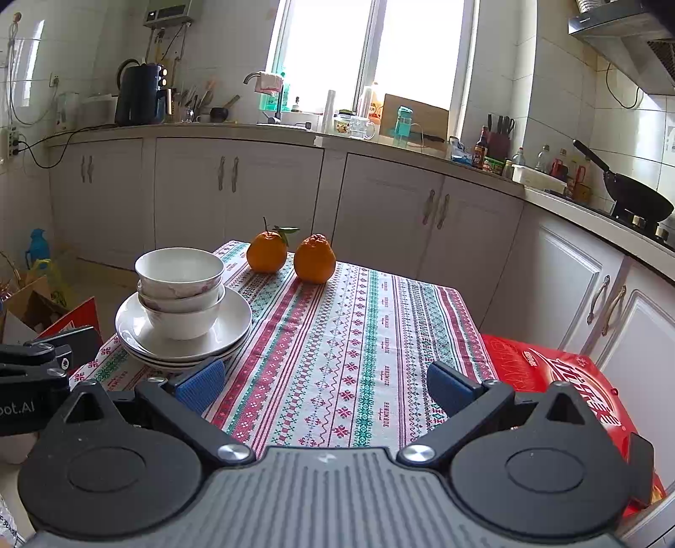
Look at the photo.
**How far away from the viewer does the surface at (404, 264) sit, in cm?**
125.8 cm

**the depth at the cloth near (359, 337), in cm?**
47.2 cm

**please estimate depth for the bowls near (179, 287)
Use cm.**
30.4 cm

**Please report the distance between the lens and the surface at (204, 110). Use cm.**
143.3 cm

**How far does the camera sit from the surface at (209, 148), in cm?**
110.7 cm

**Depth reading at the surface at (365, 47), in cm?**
132.7 cm

